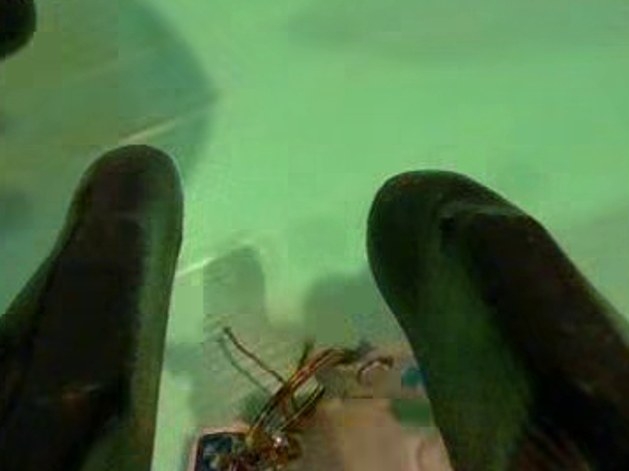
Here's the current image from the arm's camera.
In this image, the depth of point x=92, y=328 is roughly 0.061 m.
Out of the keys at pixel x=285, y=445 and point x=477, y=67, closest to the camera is the keys at pixel x=285, y=445.
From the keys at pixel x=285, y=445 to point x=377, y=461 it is 0.020 m.
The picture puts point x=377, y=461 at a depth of 0.160 m.
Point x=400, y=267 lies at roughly 0.098 m from the camera.
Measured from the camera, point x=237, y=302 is 0.179 m away.
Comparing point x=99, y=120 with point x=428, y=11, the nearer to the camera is point x=99, y=120.
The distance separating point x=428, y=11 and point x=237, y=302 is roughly 0.118 m.
